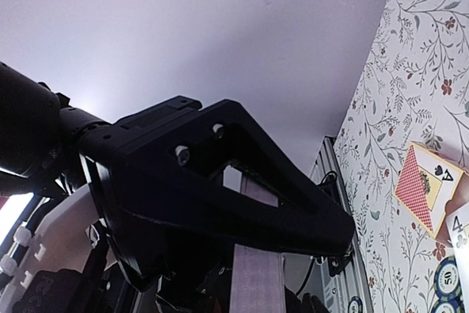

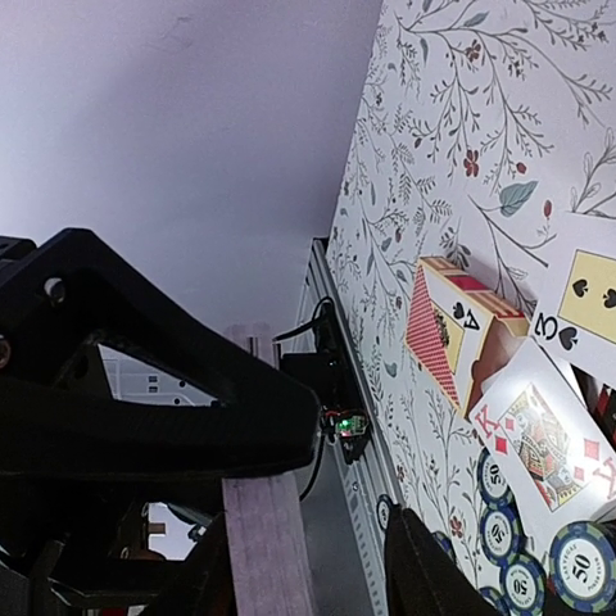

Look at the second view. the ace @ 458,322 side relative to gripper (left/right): right
